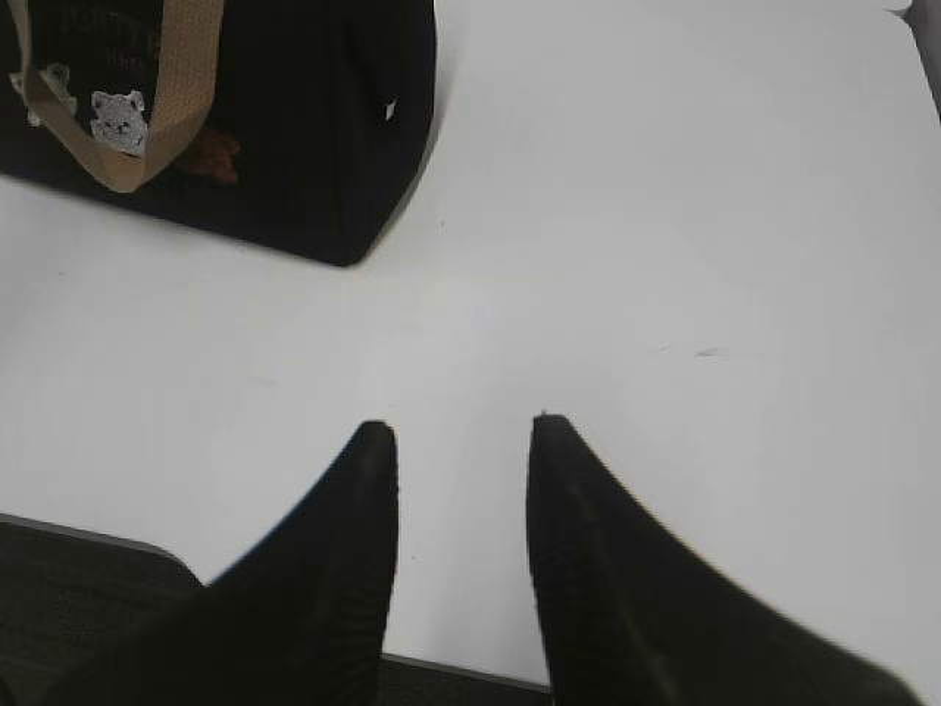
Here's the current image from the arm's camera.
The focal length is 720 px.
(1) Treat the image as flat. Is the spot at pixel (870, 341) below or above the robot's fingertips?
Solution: above
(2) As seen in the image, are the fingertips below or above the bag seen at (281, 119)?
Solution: below
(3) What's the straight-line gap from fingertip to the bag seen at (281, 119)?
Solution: 10.6 inches
